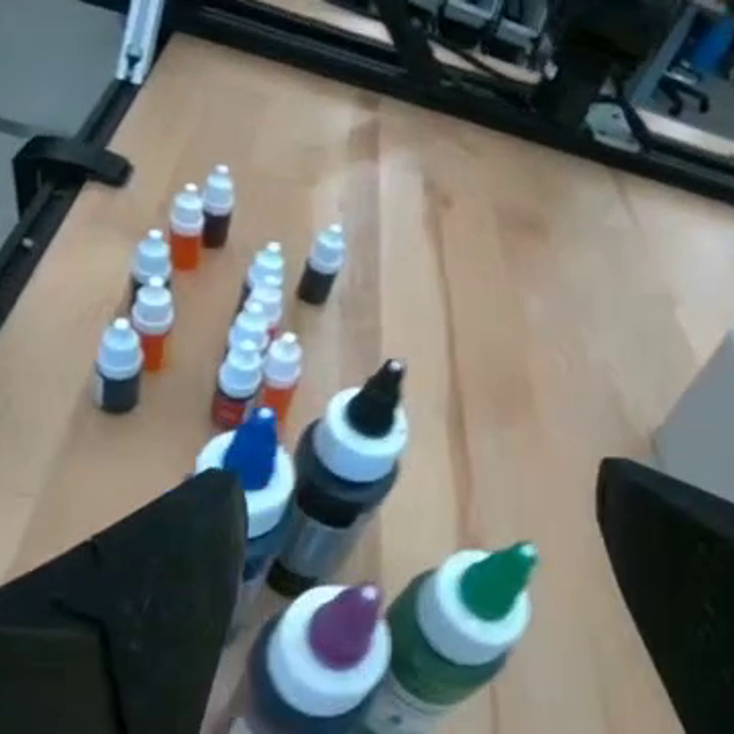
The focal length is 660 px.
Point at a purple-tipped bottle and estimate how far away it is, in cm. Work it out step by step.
Location: (321, 653)
Endpoints: (251, 658), (388, 658)
Size in pixels = 388 - 251 = 137 px
Real size ~ 3.3 cm
Depth = focal length * real size / size in pixels = 660 * 3.3 / 137 = 15.9 cm
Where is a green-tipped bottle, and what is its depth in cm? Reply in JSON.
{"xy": [461, 612], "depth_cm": 17.4}
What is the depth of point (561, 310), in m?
0.452
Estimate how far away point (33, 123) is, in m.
1.730
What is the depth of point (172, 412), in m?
0.301
